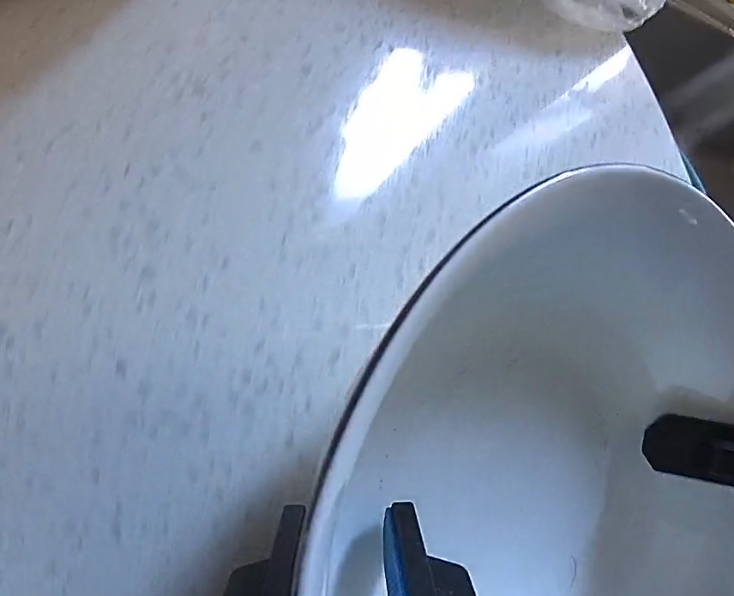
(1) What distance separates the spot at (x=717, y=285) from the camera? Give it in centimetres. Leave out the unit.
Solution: 13.5
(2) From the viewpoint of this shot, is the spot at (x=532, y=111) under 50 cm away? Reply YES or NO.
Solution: YES
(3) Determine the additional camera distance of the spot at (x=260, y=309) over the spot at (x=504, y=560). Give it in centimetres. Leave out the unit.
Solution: 2.3
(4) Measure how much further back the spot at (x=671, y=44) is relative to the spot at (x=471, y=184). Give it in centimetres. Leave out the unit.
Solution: 37.1
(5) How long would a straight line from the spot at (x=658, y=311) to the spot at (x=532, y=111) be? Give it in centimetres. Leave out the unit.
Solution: 14.0
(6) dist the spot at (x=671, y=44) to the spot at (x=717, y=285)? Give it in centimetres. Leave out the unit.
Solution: 65.3
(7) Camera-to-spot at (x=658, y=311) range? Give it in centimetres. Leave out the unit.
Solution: 14.3
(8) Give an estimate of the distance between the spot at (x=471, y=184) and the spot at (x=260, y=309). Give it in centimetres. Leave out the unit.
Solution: 10.3
